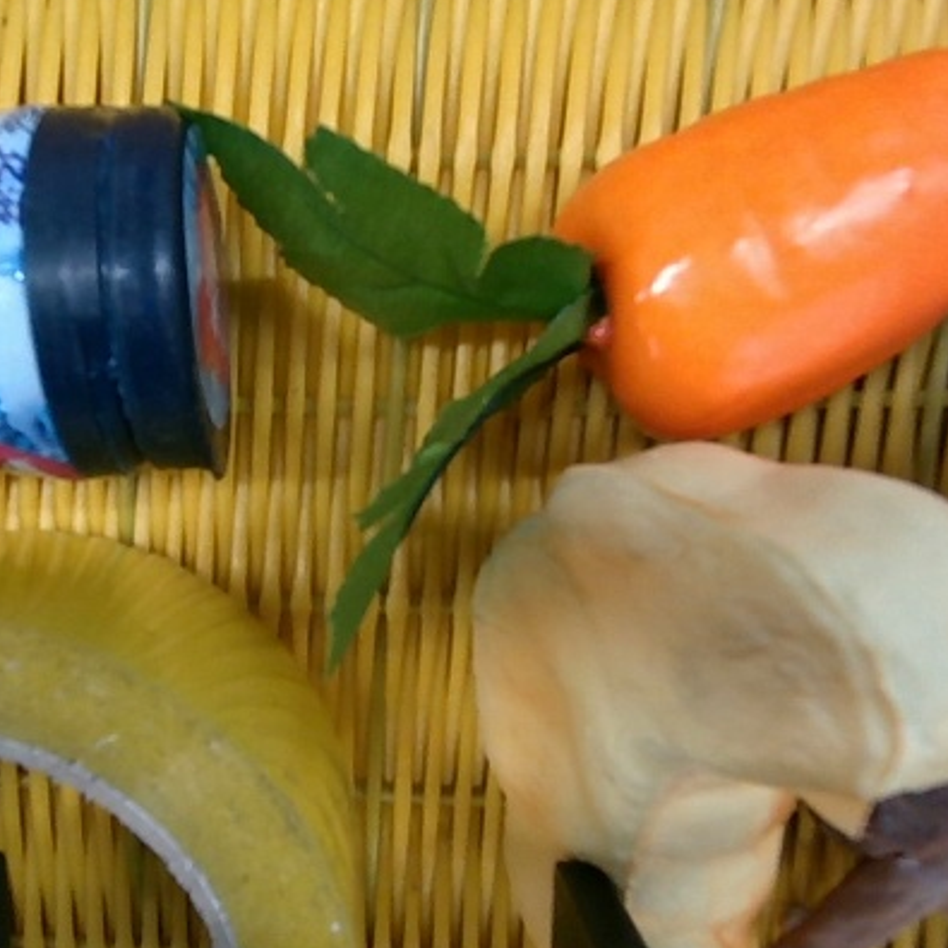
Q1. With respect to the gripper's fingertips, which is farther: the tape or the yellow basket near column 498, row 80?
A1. The yellow basket.

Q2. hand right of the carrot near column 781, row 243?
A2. No.

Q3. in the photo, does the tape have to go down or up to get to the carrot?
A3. Up.

